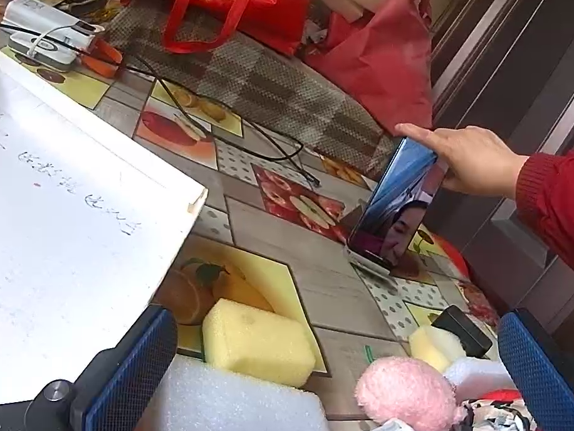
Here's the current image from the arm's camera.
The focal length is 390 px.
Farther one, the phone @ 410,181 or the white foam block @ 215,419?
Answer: phone
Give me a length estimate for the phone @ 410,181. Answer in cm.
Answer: 15.9
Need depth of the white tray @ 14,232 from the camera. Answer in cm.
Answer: 16.0
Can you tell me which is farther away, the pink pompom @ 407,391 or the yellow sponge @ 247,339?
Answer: pink pompom
